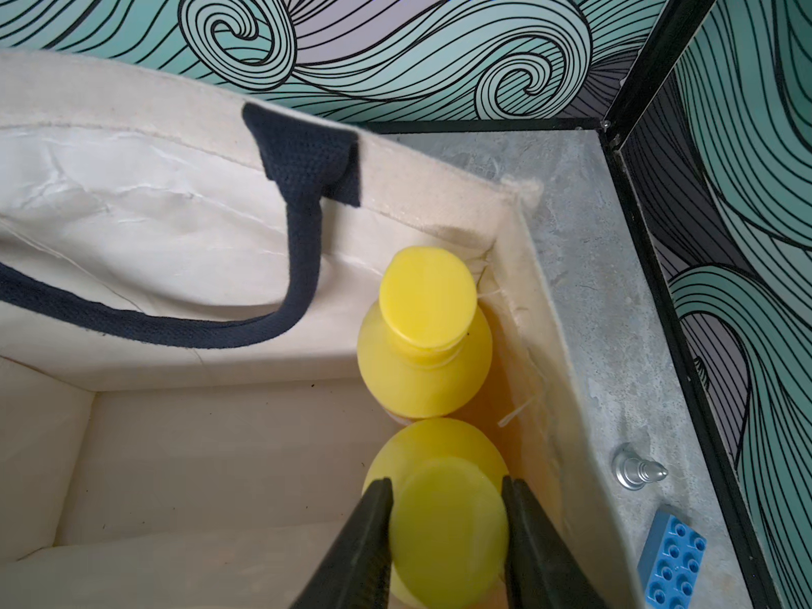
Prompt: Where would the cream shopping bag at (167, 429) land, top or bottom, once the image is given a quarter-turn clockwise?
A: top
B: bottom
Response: A: top

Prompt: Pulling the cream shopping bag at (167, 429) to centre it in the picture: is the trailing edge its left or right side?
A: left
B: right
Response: A: left

